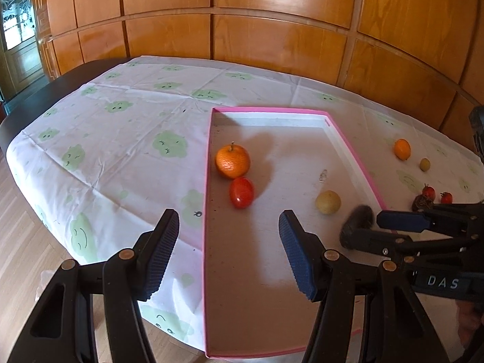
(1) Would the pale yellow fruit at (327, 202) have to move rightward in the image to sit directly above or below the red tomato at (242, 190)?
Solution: no
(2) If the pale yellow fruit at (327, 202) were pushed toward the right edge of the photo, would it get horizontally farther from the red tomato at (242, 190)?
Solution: yes
